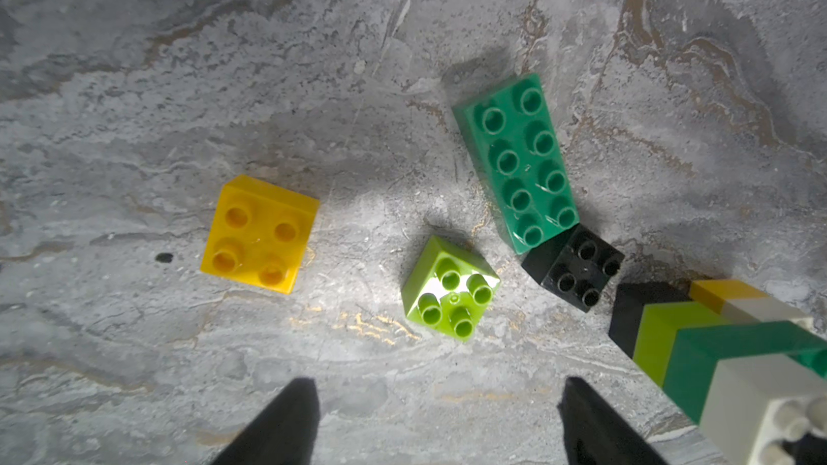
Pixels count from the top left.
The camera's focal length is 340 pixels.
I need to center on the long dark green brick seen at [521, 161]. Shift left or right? Should be right.
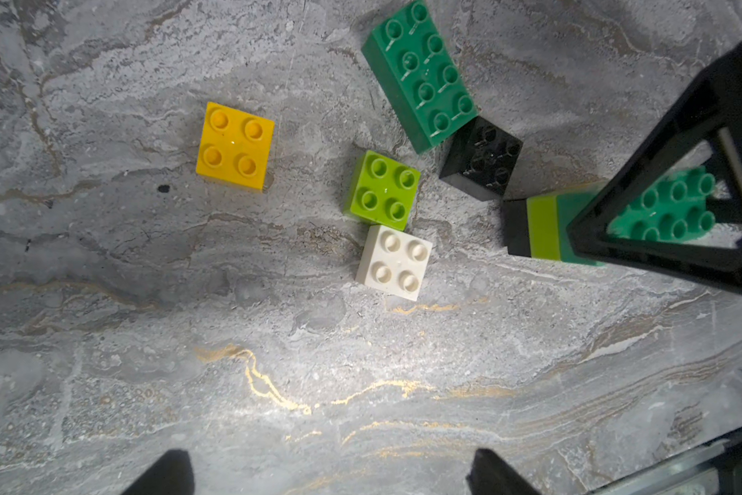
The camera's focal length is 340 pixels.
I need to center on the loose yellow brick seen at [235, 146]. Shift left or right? Should be left.
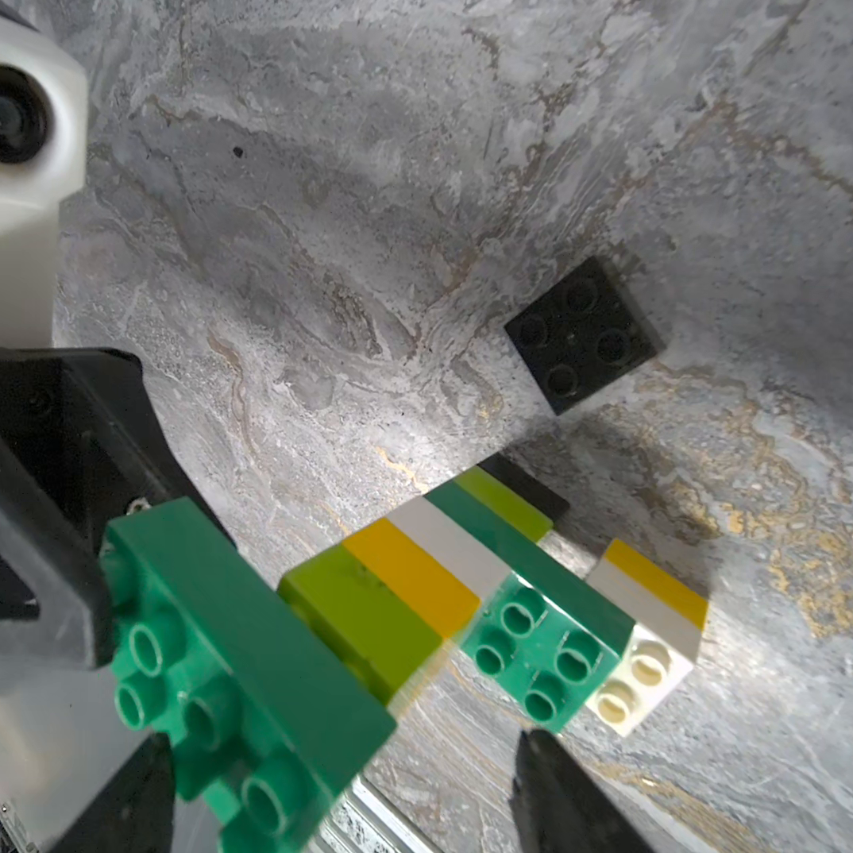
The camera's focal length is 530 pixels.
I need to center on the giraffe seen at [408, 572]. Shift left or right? Should be right.
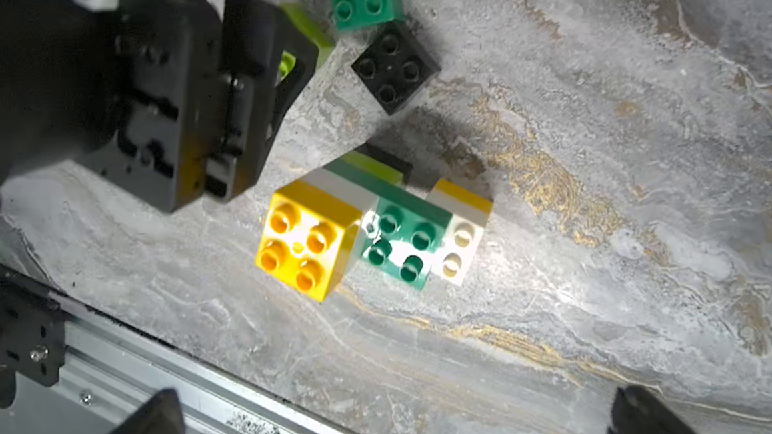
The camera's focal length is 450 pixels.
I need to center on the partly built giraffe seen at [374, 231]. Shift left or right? Should be left.
